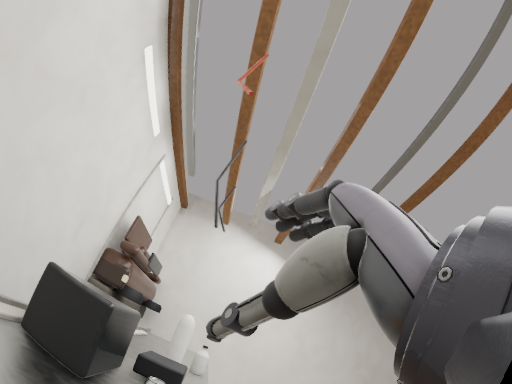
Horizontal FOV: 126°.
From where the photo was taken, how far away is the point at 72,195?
1.444 meters

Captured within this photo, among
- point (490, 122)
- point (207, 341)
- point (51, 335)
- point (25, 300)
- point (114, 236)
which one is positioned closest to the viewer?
point (51, 335)

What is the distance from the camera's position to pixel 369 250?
6.6cm

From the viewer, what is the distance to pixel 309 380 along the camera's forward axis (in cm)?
302.0

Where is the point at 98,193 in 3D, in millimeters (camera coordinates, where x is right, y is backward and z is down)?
(-1445, -1796, 14)

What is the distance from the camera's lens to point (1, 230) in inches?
30.69

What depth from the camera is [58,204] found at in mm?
1302

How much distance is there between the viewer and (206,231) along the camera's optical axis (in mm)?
4314

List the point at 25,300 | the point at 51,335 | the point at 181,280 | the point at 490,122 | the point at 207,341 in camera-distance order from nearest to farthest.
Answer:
the point at 51,335
the point at 25,300
the point at 490,122
the point at 207,341
the point at 181,280

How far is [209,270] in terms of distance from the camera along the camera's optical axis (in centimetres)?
390.1

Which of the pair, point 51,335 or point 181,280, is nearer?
point 51,335

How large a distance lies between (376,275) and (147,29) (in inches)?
88.49

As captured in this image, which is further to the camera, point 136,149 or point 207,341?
point 207,341

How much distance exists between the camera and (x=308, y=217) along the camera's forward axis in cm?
17.0

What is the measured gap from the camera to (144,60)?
1.699 metres

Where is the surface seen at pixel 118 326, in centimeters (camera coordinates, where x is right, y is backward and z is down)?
(-45.1, -57.9, 44.1)

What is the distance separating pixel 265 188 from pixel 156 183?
5.248ft

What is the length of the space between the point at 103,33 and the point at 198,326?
397.7 cm

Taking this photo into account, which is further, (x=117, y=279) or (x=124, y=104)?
(x=117, y=279)

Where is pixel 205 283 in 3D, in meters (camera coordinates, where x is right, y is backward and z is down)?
(-0.875, -3.753, 1.586)

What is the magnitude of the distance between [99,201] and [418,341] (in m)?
2.356

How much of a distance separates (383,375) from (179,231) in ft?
16.631

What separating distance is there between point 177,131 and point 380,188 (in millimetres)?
2814
